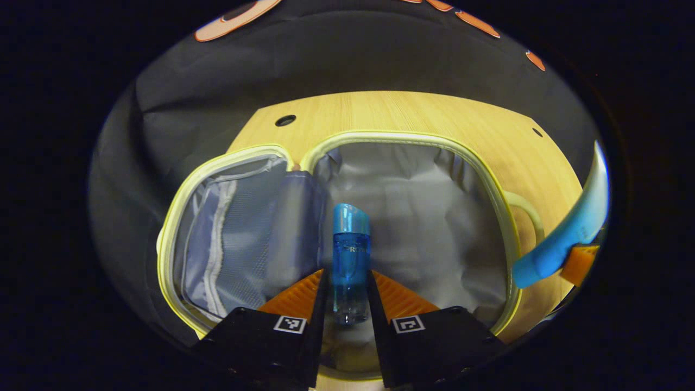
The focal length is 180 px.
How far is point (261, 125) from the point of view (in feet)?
1.286

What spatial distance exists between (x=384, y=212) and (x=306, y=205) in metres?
0.095

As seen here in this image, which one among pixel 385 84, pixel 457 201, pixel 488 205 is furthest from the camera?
pixel 385 84

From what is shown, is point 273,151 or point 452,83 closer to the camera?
point 273,151

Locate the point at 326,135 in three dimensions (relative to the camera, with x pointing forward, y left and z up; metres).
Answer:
(0.323, 0.043, 0.141)

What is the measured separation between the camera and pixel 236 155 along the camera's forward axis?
222mm

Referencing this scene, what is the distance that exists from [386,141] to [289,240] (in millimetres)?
171

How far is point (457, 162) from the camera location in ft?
0.629

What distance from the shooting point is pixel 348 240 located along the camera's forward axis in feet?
0.486

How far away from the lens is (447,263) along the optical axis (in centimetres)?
15.8

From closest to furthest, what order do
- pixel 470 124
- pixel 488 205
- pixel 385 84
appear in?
pixel 488 205 → pixel 470 124 → pixel 385 84

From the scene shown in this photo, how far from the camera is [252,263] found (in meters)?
0.160

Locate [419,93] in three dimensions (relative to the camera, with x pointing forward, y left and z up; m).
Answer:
(0.397, -0.218, 0.358)

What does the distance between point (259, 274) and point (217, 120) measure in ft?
1.972

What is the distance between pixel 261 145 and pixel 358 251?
0.683 feet

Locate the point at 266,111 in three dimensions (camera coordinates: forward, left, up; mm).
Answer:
(435, 252, 306)

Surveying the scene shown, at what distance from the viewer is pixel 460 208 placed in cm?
18.9

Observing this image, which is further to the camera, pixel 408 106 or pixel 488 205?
pixel 408 106

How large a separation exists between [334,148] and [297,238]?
0.134m

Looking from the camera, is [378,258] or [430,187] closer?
[378,258]

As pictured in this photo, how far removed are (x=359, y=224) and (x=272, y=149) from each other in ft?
0.549

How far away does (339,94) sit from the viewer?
1.394 feet

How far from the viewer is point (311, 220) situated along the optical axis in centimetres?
16.5
